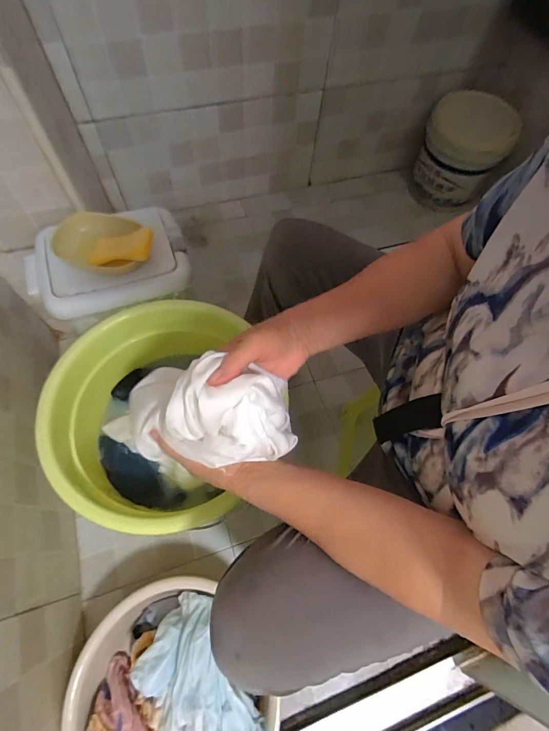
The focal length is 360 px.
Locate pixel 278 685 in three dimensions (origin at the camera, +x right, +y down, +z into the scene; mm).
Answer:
(4, 269, 301)

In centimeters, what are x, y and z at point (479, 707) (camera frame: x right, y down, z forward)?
(35.0, 58.6, 61.2)

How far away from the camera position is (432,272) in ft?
1.176

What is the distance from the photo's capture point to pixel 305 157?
1.128 meters

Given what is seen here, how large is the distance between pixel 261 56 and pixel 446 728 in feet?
4.663

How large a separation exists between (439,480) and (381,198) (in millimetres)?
1127

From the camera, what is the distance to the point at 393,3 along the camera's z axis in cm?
81.7

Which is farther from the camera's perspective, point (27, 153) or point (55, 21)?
point (55, 21)

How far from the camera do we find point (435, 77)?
1001 mm

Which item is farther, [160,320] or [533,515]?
[160,320]

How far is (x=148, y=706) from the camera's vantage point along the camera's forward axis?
0.551 metres

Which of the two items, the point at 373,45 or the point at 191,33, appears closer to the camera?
the point at 191,33

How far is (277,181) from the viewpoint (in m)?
1.168

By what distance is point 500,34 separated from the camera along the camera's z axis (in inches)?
36.52

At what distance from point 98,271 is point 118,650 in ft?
2.157

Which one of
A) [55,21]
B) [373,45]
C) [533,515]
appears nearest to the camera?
[533,515]

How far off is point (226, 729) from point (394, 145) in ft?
4.838

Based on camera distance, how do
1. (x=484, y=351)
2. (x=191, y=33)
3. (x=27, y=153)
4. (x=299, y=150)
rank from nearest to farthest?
(x=484, y=351)
(x=27, y=153)
(x=191, y=33)
(x=299, y=150)

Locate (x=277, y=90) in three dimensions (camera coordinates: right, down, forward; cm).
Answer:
(0.7, -69.8, 90.9)

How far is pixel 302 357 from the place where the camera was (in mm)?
380

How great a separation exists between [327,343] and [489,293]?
0.158 meters

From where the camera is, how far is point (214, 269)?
3.533 ft

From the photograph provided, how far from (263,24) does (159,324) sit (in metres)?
0.723
